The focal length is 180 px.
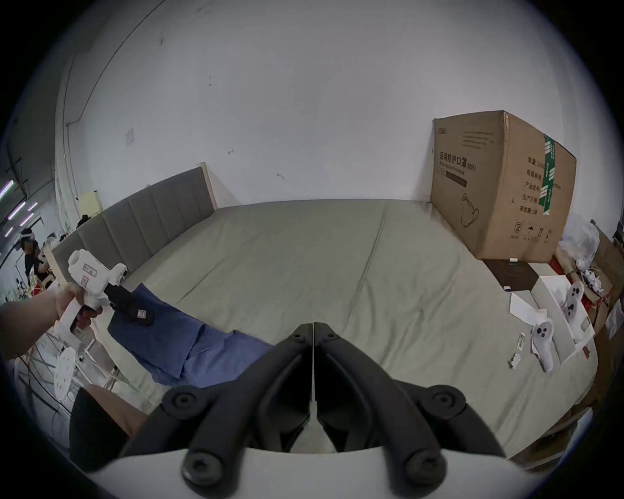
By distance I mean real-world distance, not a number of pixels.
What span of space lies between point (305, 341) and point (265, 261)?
1.742 feet

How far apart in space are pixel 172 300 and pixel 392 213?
3.170 feet

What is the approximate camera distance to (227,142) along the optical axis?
3.356 ft

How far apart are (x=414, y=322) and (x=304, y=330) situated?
0.343m

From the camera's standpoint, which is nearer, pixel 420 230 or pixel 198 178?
pixel 420 230

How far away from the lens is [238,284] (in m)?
0.513

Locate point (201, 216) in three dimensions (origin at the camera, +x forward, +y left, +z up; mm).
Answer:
(1142, 776, 237)

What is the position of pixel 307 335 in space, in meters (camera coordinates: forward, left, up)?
(0.095, 0.002, -0.047)

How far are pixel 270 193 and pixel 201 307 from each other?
910 millimetres

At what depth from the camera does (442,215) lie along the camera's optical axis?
775 millimetres

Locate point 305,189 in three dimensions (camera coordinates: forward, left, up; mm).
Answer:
(1111, 39, 376)

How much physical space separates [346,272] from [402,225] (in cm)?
38.3

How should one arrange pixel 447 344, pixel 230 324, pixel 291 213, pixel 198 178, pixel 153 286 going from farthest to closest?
pixel 198 178
pixel 291 213
pixel 153 286
pixel 230 324
pixel 447 344

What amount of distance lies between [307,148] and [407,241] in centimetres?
76.3

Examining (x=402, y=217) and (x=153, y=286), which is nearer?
(x=153, y=286)

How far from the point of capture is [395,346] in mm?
302

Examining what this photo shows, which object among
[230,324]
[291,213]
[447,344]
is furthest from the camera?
[291,213]

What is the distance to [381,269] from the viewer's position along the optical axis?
49.8 cm

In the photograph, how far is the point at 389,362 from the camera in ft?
0.914

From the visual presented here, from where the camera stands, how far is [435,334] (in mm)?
302

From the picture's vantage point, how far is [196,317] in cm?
40.9

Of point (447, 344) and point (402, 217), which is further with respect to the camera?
point (402, 217)

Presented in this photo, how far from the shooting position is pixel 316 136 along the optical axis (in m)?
0.923
